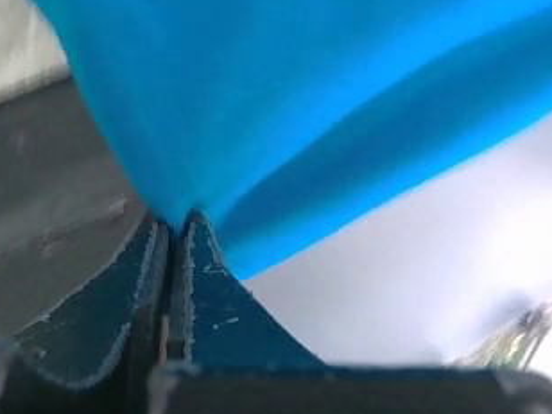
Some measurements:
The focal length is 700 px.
<question>How do the spot at x=183, y=284 and the spot at x=106, y=56 compare, which is closer to the camera?</question>
<answer>spot at x=183, y=284</answer>
<question>How much distance lies between the spot at x=106, y=56 and the spot at x=291, y=20, point to point? (Unit: inches) Digits only.</question>
<answer>2.0</answer>
<question>How far is the spot at x=29, y=214 beyond the spot at x=230, y=155 as seen from the camera? (Unit: inches) Digits only.</question>
<answer>3.9</answer>
<question>Is the spot at x=77, y=92 set back farther from the camera than the spot at x=291, y=20? Return a boolean.</question>
<answer>true</answer>
<question>How far back from the lens is the spot at x=536, y=346? (Unit: inches) Digits only.</question>
<answer>33.9</answer>
<question>What's the length of the vector from the spot at x=77, y=92 to the spot at x=536, y=346? (Unit: inches) Digits only.</question>
<answer>29.6</answer>
